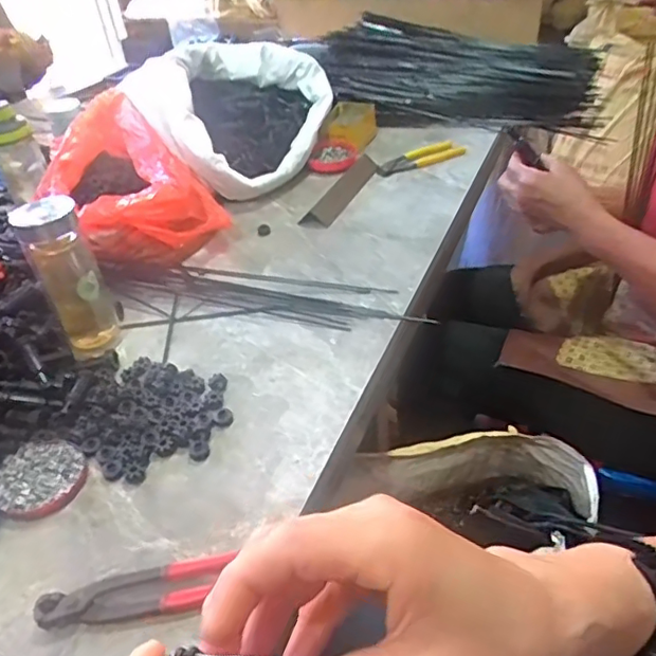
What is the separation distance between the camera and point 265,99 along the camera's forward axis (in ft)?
3.588

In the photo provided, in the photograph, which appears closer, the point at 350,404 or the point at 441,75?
the point at 350,404

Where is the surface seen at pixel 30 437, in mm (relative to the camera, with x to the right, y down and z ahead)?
(-297, 109, 594)

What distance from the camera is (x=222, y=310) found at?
0.739 meters

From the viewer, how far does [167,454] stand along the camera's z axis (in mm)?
561

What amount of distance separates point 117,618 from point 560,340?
698 mm

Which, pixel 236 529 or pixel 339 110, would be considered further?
pixel 339 110

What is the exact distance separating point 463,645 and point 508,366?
67.3 centimetres

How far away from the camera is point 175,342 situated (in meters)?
0.704

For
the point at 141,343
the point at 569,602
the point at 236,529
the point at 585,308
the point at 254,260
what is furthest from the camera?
the point at 585,308

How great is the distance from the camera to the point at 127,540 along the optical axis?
49.5 cm

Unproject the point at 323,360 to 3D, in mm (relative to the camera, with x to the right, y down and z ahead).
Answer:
(-5, 35, 655)

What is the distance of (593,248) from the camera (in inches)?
27.35

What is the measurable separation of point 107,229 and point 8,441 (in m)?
0.308

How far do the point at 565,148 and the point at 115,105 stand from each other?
5.102 feet

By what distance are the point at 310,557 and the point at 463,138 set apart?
3.291 feet

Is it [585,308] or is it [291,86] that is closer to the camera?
[585,308]

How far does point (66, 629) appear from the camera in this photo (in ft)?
1.445

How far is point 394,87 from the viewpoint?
1.163 metres

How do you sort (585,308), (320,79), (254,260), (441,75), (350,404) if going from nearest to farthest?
(350,404) < (254,260) < (585,308) < (320,79) < (441,75)

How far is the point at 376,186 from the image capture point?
96.0 centimetres

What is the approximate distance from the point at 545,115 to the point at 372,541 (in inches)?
42.07

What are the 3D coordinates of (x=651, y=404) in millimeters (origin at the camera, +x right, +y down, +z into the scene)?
(420, 100, 775)
